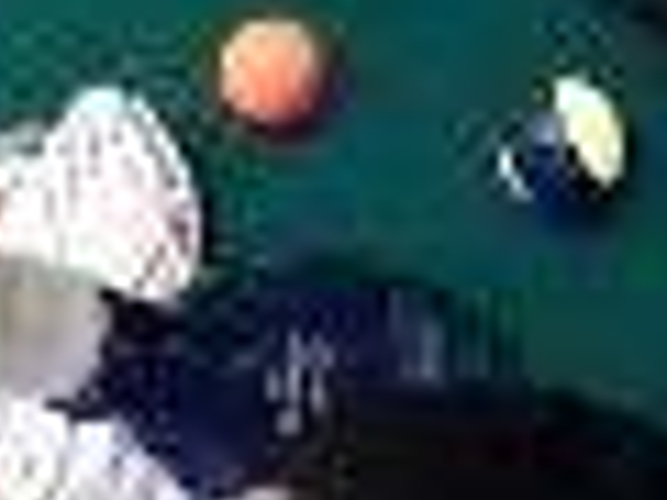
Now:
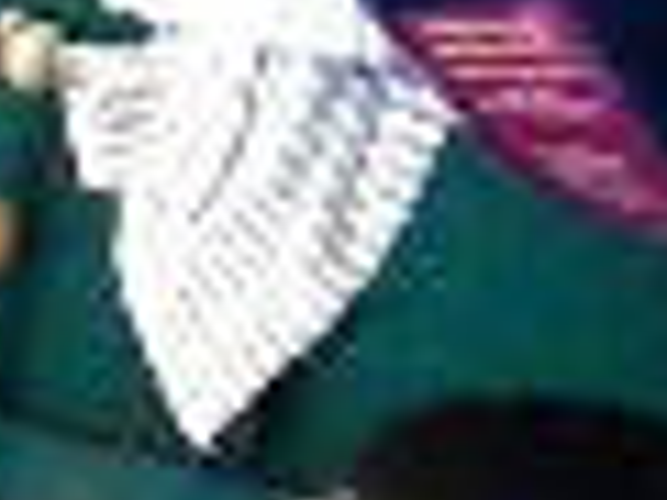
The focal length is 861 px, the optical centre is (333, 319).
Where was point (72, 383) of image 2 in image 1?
out of view
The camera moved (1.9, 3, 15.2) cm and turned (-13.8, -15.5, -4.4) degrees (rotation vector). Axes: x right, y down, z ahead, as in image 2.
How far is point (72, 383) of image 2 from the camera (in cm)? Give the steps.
Match in image 1: out of view, so can't triangulate
Estimated depth: about 50.4 cm
